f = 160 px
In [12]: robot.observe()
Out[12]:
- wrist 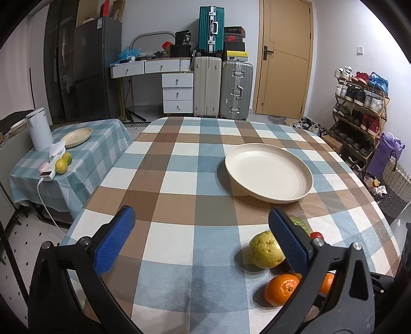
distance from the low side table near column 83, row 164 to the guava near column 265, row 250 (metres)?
The estimated distance from the guava near column 265, row 250 to the low side table near column 83, row 164 is 0.642 metres.
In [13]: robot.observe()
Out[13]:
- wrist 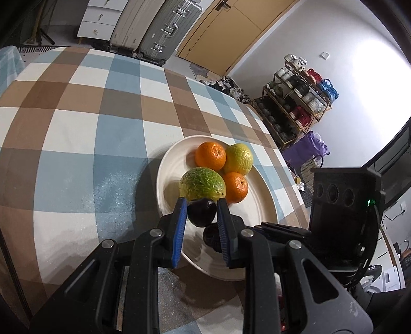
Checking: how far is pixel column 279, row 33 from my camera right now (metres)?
The depth of pixel column 279, row 33 is 1.543 metres.
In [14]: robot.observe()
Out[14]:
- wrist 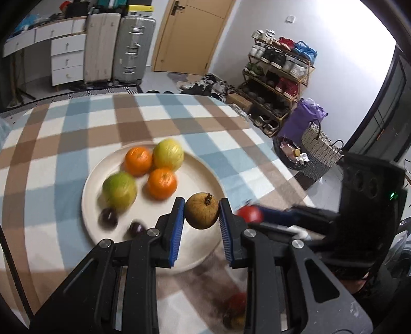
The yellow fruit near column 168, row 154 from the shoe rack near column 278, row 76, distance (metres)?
Between the yellow fruit near column 168, row 154 and the shoe rack near column 278, row 76, the distance is 1.616 metres.
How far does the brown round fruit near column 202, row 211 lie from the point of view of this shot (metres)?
As far as I can tell, the brown round fruit near column 202, row 211 is 0.112 metres from the camera.
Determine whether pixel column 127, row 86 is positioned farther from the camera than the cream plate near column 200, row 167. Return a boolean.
true
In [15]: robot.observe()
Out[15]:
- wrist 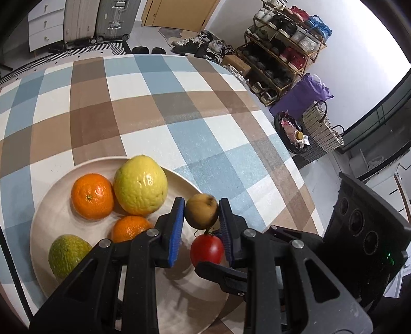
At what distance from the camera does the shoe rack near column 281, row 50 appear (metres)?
The depth at the shoe rack near column 281, row 50 is 1.016 metres.
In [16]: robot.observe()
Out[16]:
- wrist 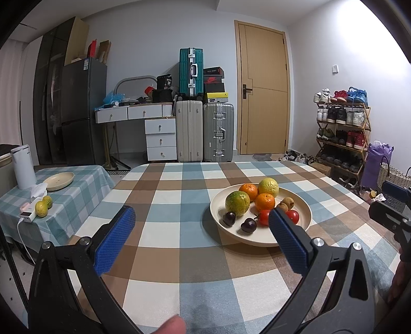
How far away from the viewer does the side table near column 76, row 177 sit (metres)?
As far as I can tell, the side table near column 76, row 177 is 0.628 metres from the camera.
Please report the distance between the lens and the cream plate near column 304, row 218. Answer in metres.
The camera's distance to the cream plate near column 304, row 218 comes out to 0.251 metres.
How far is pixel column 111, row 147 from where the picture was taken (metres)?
Along the camera's viewing axis, pixel column 111, row 147 is 2.004 metres out.
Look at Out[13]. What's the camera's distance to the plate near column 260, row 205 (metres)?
Looking through the camera, the plate near column 260, row 205 is about 0.251 metres away.
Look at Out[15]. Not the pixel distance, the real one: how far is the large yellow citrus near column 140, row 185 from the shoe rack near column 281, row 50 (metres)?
The distance of the large yellow citrus near column 140, row 185 from the shoe rack near column 281, row 50 is about 1.555 metres.
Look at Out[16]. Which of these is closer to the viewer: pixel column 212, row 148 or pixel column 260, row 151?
Between pixel column 212, row 148 and pixel column 260, row 151, the one more in the foreground is pixel column 212, row 148.
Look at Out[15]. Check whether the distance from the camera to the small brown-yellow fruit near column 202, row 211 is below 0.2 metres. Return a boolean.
true
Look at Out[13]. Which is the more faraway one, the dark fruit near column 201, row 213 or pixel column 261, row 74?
Of the dark fruit near column 201, row 213 and pixel column 261, row 74, the more distant from the viewpoint is pixel column 261, row 74.
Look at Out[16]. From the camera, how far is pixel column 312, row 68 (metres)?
The range from the camera to pixel column 312, row 68 is 1.596 metres.
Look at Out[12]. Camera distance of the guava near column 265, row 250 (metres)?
The camera sees the guava near column 265, row 250 at a depth of 0.151 metres.
